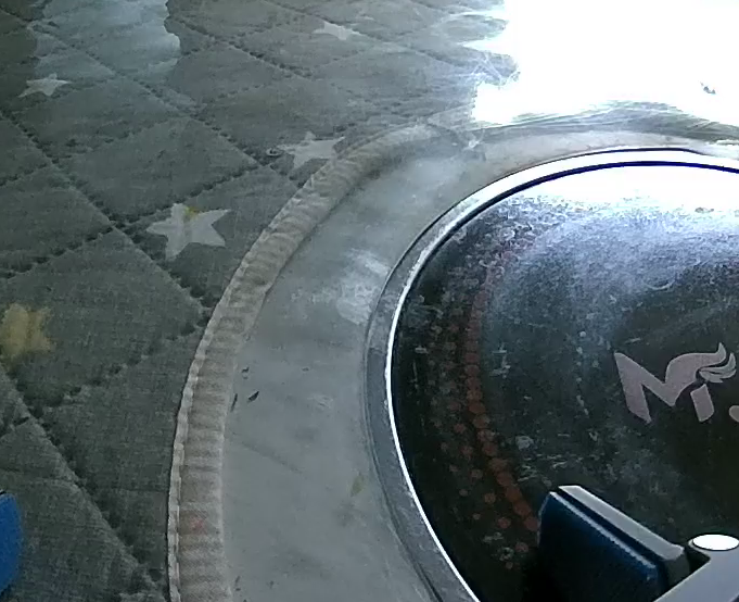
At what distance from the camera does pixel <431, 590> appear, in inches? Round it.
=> 6 inches.
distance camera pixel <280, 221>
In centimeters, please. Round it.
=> 25 centimeters.
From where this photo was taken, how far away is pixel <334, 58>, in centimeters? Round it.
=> 36 centimeters.
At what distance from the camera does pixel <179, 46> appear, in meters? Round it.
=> 0.37 meters.
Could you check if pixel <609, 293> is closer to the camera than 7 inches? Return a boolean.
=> False
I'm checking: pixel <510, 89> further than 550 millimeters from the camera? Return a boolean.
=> False
